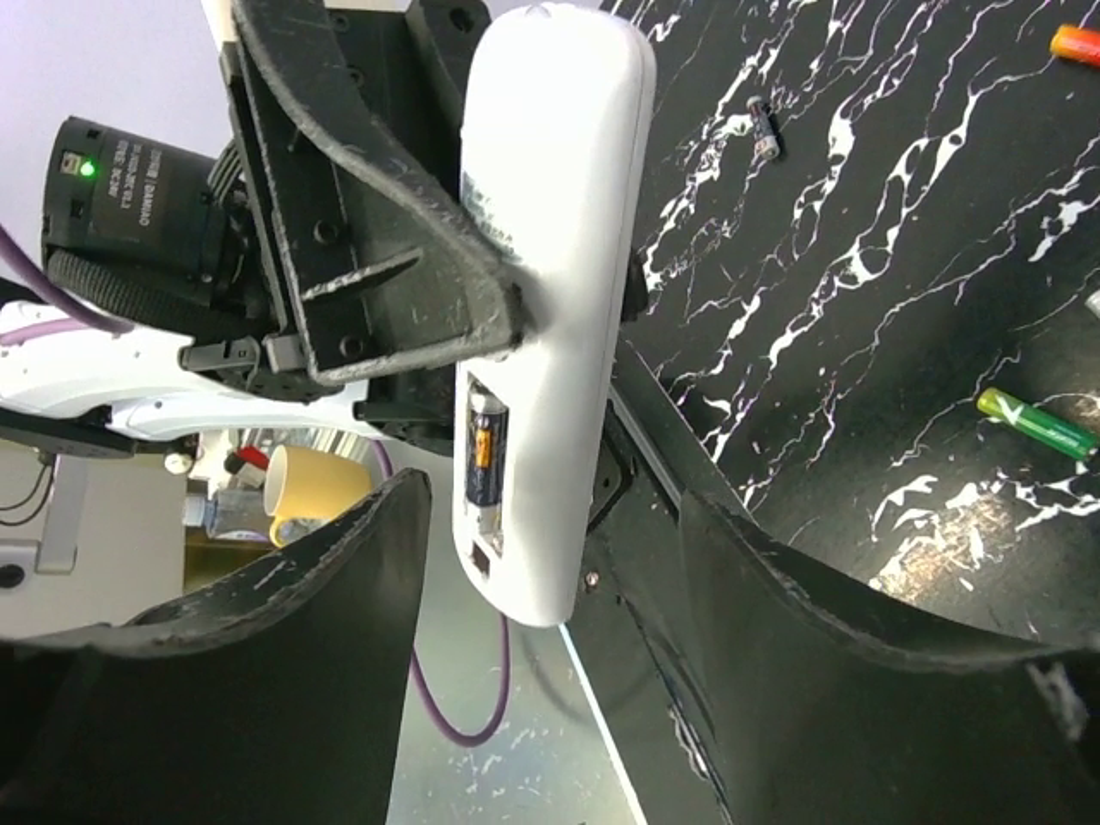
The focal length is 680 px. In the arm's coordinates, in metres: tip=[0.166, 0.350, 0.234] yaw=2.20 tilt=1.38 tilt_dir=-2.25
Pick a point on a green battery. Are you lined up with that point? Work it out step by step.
Green battery: at (999, 404)
Spot straight below the gripper: (559, 509)
Offset right in the picture ≈ 0.027 m
Offset up in the picture ≈ 0.067 m
Picture right, in the arm's axes = (cos(yaw), sin(yaw)) = (cos(2.20), sin(2.20)) = (-0.589, 0.808)
Picture up, in the arm's axes = (-sin(yaw), cos(yaw)) = (-0.808, -0.589)
Move = offset right × picture right + offset up × picture up = 0.027 × (-0.589, 0.808) + 0.067 × (-0.808, -0.589) = (-0.070, -0.018) m
Goal = tip + move = (0.166, 0.350) + (-0.070, -0.018) = (0.096, 0.332) m
Distance to move = √((-0.070)² + (-0.018)²) = 0.072 m
Lined up (within 0.02 m)? 0.072 ≥ 0.02, so no
